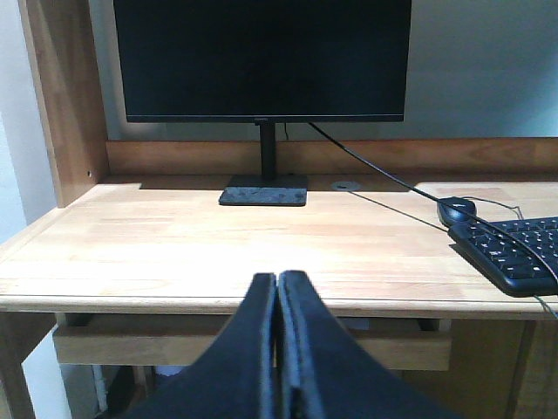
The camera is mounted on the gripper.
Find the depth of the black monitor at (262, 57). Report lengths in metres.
0.813 metres

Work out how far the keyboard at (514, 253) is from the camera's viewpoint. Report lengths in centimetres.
59.2 centimetres

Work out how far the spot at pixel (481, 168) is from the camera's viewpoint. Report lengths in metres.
1.026 metres

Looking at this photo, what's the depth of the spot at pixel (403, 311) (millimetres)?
538 millimetres

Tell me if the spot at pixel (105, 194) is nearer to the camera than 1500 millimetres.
Yep

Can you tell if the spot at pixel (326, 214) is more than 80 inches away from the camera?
Nope

